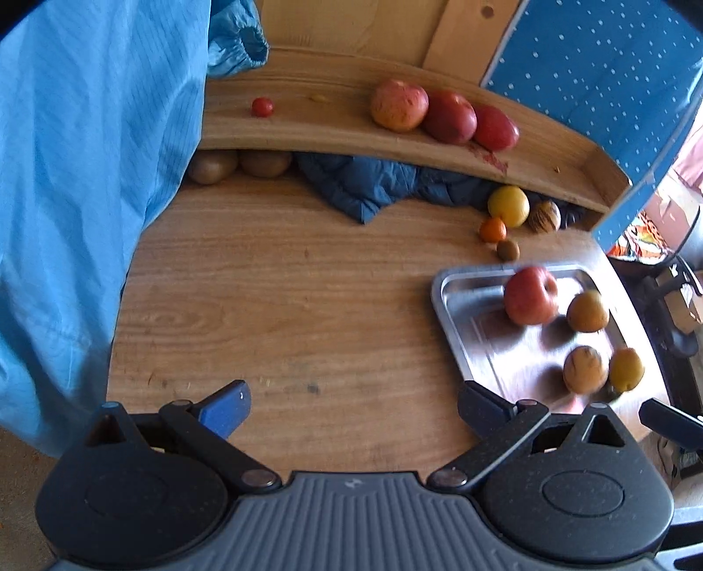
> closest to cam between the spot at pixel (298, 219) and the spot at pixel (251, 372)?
spot at pixel (251, 372)
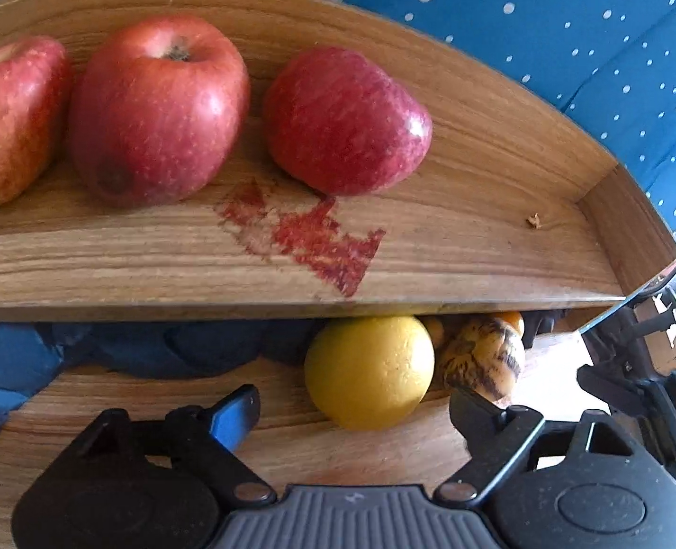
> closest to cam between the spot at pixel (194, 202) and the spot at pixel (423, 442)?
spot at pixel (194, 202)
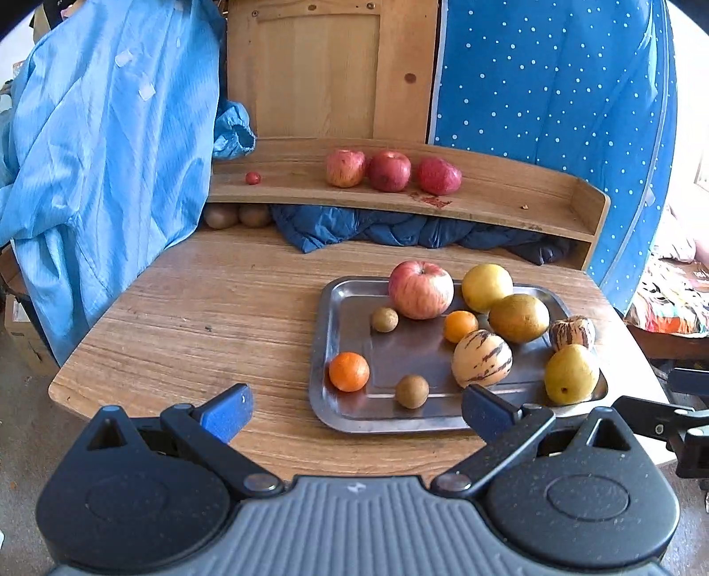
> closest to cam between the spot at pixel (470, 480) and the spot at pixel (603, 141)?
spot at pixel (470, 480)
